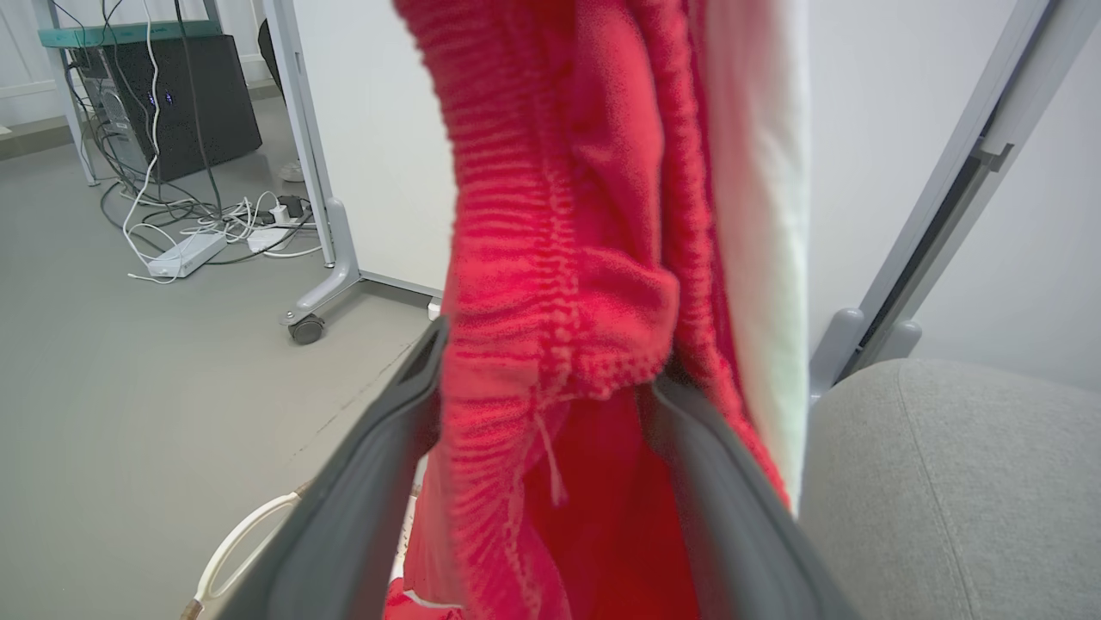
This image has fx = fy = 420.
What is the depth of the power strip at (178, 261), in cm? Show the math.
Physical size: about 20.6 cm
Edge pixels: (154, 277), (223, 234)
Size in pixels = sqrt((223 - 154)^2 + (277 - 234)^2) = 81 px
Depth = focal length * physical size / size in pixels = 420 * 20.6 / 81 = 106.8 cm
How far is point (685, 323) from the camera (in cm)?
8.4
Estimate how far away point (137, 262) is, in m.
1.056
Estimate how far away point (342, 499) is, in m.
0.062
